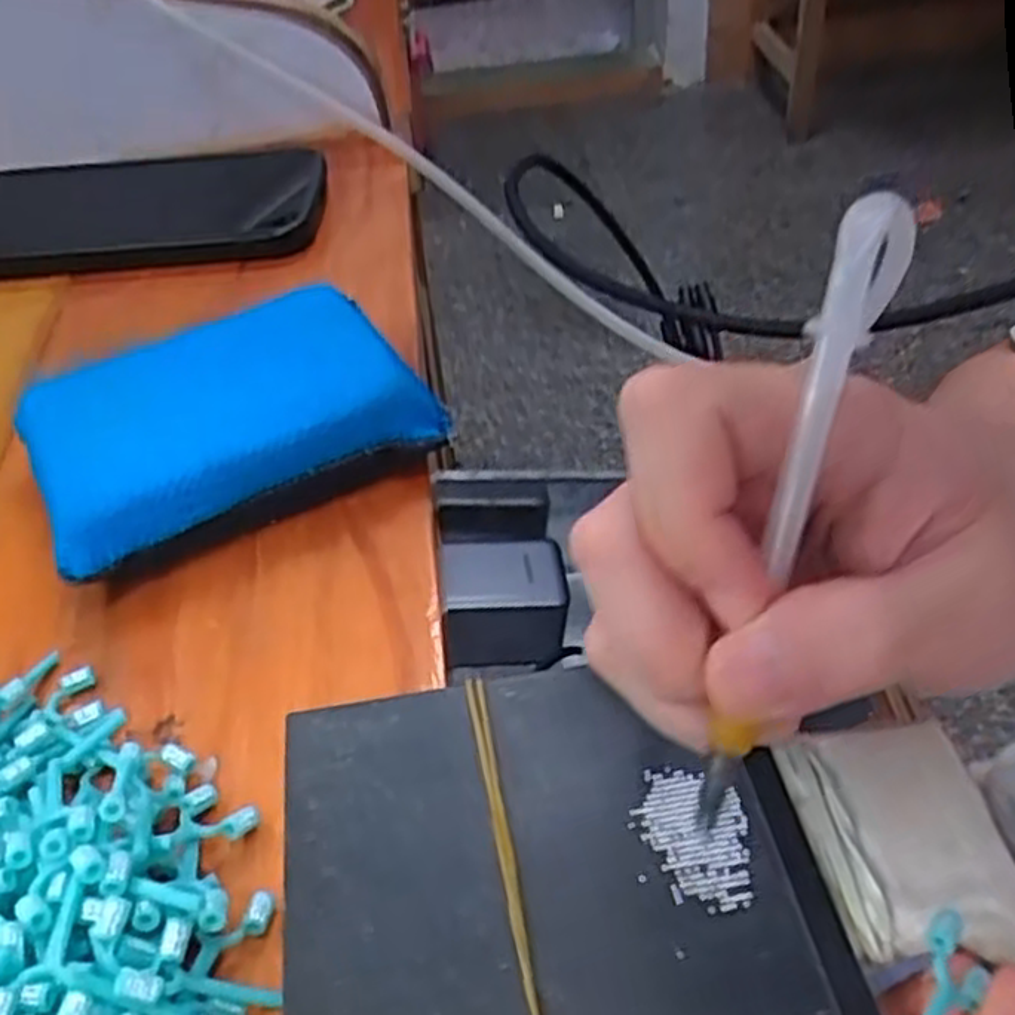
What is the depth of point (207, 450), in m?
0.288
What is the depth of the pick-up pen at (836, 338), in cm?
18.4
